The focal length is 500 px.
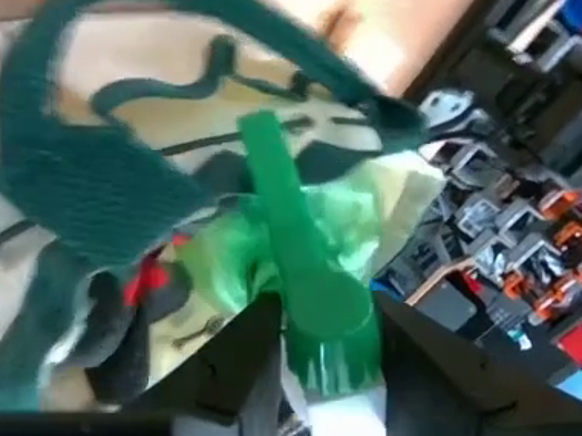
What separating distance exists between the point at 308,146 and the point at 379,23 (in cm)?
24.5

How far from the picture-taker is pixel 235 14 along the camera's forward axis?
0.14m

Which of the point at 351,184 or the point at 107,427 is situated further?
the point at 351,184

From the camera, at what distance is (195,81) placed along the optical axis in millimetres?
153

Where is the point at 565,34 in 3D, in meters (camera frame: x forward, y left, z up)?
(1.836, -1.001, 0.671)

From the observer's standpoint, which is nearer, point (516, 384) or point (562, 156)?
point (516, 384)

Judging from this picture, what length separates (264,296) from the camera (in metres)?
0.10

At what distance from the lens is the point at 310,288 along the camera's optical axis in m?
0.09

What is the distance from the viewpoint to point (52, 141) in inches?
3.28

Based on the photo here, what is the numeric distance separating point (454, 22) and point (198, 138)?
0.36 meters

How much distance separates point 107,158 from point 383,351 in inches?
2.45

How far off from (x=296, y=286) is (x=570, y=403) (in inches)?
1.90

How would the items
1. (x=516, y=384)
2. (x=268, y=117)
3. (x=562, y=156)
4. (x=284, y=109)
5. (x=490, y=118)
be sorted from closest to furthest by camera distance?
(x=516, y=384) → (x=268, y=117) → (x=284, y=109) → (x=562, y=156) → (x=490, y=118)

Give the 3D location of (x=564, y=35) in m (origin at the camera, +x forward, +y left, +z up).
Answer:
(1.829, -0.991, 0.663)

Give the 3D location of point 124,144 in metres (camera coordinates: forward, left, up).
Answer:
(0.093, 0.032, 0.014)

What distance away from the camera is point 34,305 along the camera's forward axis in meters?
0.11

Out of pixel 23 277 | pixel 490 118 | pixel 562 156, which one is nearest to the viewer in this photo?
pixel 23 277

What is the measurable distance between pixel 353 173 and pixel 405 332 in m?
0.08

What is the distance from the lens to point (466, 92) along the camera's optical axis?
452 millimetres

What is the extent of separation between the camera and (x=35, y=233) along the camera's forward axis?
0.385 ft

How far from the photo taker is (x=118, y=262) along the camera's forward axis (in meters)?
0.10

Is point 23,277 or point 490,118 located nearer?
point 23,277
